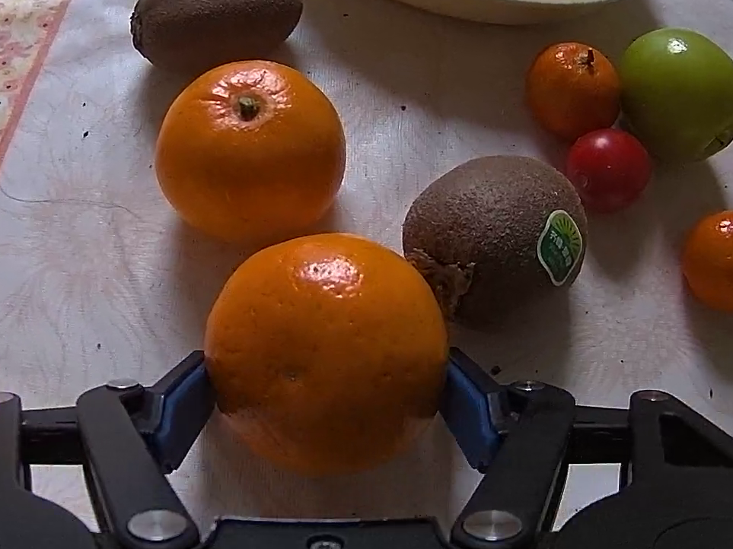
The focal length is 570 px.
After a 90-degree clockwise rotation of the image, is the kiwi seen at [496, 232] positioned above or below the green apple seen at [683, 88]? above
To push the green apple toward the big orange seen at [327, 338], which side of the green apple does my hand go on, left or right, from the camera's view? right
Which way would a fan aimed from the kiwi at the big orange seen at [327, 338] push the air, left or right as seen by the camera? left
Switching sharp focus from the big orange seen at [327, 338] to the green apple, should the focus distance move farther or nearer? farther
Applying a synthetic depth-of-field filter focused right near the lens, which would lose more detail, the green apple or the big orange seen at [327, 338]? the green apple
